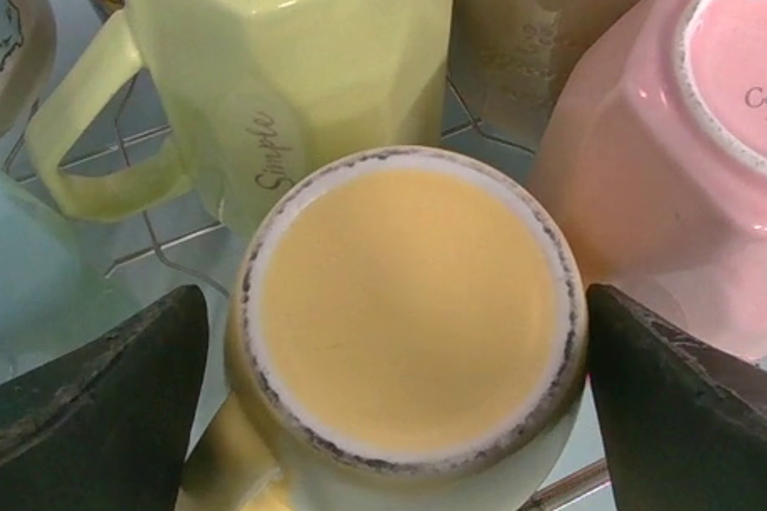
Query: To move the view from the yellow mug at 389,428 over to the pink mug at 742,177, should the frame pan right or left?
Result: right
Query: Is pulling the pink mug at 742,177 to the right in the photo a way to move it away from the yellow mug at 389,428?
Result: yes
Query: Plotting raw top-origin pixel (x, y) centers on a standard y-up chart, which point sits nearer the chart's bottom, the pink mug at 742,177 or the yellow mug at 389,428?
Result: the pink mug
